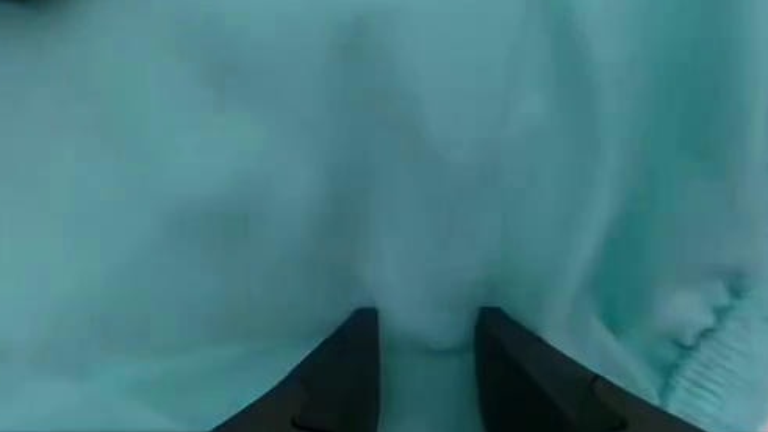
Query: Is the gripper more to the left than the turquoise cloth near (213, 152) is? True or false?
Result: false
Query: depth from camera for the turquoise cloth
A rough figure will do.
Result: It's about 10 cm away.
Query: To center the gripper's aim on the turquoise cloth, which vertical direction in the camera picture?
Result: That's a move up.
